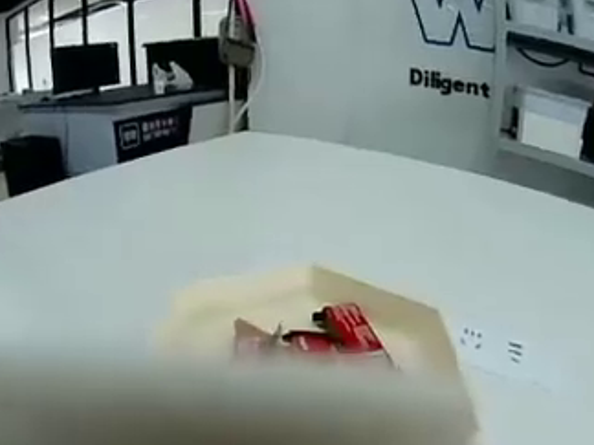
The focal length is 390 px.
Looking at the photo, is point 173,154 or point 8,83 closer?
point 173,154

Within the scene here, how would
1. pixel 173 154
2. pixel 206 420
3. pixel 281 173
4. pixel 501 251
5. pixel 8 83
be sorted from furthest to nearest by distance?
pixel 8 83, pixel 173 154, pixel 281 173, pixel 501 251, pixel 206 420

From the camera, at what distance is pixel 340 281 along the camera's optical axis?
0.302 metres

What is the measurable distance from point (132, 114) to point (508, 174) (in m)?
2.215

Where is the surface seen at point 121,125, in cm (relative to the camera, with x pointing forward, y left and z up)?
(186.4, 91.7, 53.1)

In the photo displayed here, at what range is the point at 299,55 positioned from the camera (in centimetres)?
230.7

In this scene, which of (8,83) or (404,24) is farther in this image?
(8,83)

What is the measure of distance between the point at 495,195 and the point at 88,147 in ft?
6.676

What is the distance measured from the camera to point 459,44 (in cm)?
205.6

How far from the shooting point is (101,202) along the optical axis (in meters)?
0.513

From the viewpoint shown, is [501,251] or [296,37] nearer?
[501,251]

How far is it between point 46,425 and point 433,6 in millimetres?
2583

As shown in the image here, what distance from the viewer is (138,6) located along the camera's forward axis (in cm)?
343.8

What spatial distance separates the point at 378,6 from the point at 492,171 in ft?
4.074

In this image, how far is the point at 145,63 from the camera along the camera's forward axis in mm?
3611

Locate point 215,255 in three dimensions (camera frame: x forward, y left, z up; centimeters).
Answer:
(39.4, 8.4, -3.5)

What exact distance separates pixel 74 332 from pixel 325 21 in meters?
2.358

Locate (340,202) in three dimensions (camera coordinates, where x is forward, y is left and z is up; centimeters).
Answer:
(56.6, -6.4, 2.9)

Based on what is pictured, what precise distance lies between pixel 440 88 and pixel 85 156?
7.212 ft

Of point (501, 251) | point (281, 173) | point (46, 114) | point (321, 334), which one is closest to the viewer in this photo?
point (321, 334)

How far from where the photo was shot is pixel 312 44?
2251 millimetres

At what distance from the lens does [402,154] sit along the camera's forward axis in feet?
8.089

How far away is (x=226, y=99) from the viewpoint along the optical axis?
7.995ft
